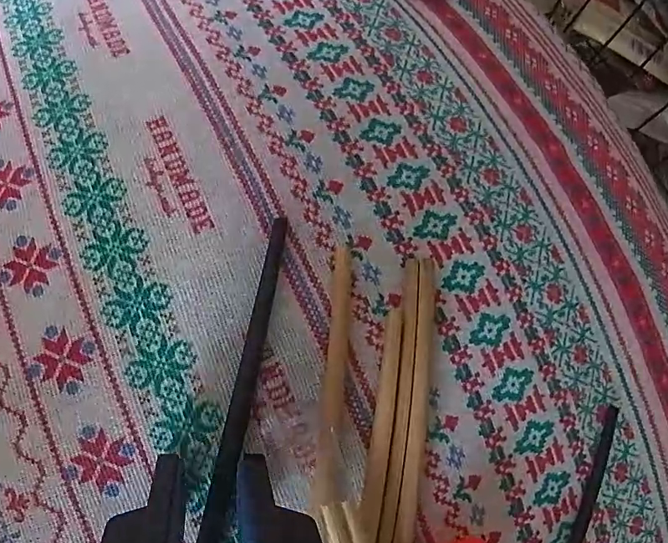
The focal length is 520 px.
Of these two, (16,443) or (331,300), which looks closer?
(16,443)

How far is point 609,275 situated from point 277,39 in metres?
0.146

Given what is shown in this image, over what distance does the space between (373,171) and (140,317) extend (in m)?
0.084

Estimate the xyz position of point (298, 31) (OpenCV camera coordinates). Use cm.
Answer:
(-0.9, -8.9, 17.5)

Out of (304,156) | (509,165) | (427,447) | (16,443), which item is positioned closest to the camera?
(16,443)

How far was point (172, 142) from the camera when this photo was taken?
146 millimetres

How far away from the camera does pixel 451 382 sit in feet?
0.472

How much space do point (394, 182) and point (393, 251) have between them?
0.024 m

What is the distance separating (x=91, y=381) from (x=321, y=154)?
0.312 feet

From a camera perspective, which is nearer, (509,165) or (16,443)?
(16,443)

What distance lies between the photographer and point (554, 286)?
0.544 feet

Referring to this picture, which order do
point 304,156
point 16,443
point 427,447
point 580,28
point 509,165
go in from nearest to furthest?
point 16,443, point 427,447, point 304,156, point 509,165, point 580,28

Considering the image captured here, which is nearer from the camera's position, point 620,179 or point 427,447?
point 427,447

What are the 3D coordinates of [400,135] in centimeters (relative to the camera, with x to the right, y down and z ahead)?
(2.4, -4.6, 16.9)

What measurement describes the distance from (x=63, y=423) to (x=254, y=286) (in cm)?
6.2

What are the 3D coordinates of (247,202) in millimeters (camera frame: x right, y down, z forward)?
(-24, -20, 146)

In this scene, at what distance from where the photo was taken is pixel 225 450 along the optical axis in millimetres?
120

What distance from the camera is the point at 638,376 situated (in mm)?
164

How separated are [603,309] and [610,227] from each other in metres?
0.036

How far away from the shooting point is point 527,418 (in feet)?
0.481

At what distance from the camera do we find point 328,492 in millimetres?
121

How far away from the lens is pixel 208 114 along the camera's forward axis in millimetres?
152

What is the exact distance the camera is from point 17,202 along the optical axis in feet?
0.416
